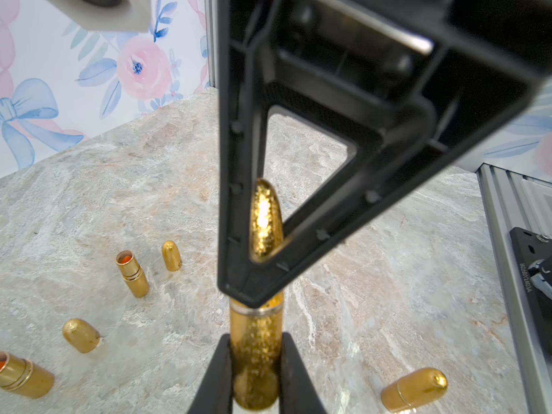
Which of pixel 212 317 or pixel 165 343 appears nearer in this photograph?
pixel 165 343

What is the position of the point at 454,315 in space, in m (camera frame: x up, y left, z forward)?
(-0.120, -0.209, 0.292)

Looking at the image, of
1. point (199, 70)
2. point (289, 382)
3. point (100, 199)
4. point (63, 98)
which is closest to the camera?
point (289, 382)

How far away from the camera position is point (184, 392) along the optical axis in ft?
0.65

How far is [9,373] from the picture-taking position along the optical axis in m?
0.15

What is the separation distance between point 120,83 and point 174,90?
14.6 cm

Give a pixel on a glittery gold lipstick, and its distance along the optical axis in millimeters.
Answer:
[255,354], 76 millimeters

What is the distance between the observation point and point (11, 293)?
22.6cm

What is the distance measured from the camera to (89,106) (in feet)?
1.42

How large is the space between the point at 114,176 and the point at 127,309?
0.758ft

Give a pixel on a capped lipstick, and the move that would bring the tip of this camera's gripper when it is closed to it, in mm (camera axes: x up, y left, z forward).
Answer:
(413,388), offset (-80, -113, 93)

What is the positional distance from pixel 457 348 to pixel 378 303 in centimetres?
8.4

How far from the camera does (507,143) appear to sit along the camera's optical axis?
0.52m

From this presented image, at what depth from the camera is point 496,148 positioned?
1.744ft

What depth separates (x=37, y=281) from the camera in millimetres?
239

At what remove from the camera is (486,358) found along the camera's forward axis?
0.26 meters

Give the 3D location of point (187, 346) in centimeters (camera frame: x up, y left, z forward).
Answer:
(-12.9, 8.8, 22.2)

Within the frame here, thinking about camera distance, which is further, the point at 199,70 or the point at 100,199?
the point at 199,70

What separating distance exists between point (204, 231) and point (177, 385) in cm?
17.0
